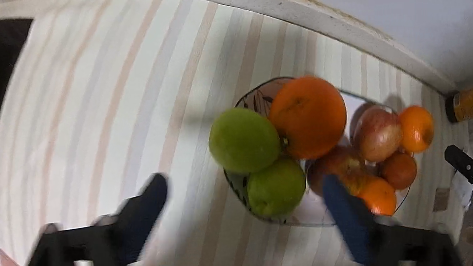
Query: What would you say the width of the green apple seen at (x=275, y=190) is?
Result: roughly 55 mm
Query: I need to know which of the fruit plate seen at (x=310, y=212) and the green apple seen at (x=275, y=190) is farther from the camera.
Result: The fruit plate, it's more distant.
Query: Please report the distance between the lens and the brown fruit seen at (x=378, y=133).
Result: It's roughly 201 mm from the lens.
